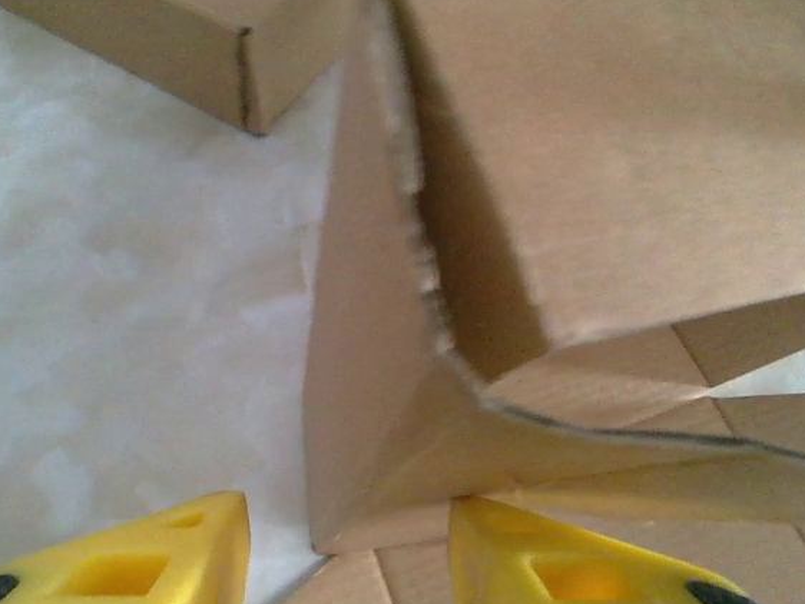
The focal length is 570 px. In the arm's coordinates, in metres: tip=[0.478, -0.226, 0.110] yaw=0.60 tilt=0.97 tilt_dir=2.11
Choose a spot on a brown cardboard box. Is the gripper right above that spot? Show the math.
Brown cardboard box: at (235, 42)
Spot straight below the gripper: (321, 574)
Offset right in the image ≈ -0.040 m
Offset up in the image ≈ 0.177 m
Image right, in the arm's axes = (cos(yaw), sin(yaw)) = (cos(0.60), sin(0.60)) = (0.825, 0.565)
Image up, in the arm's axes = (-sin(yaw), cos(yaw)) = (-0.565, 0.825)
Move = offset right × image right + offset up × image up = -0.040 × (0.825, 0.565) + 0.177 × (-0.565, 0.825) = (-0.133, 0.123) m
New position = tip + move = (0.478, -0.226) + (-0.133, 0.123) = (0.345, -0.103) m
Distance to move = √((-0.133)² + 0.123²) = 0.181 m
Lined up (within 0.02 m)? 0.181 ≥ 0.02, so no
